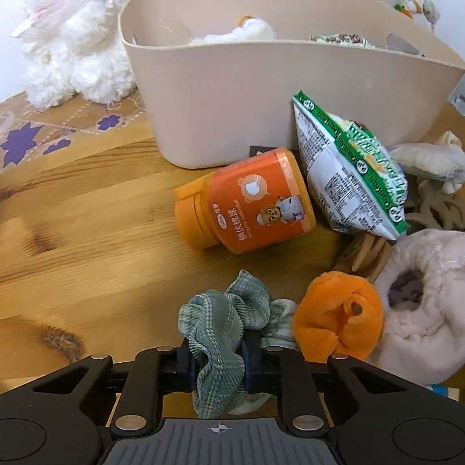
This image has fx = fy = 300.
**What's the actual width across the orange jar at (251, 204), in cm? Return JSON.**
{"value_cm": 5.0}

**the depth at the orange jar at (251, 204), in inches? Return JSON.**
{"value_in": 6.4}

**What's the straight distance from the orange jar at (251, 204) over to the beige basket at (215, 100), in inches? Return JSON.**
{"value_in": 2.7}

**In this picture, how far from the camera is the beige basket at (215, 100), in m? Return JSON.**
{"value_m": 0.160}

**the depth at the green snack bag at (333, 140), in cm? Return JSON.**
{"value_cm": 14.5}

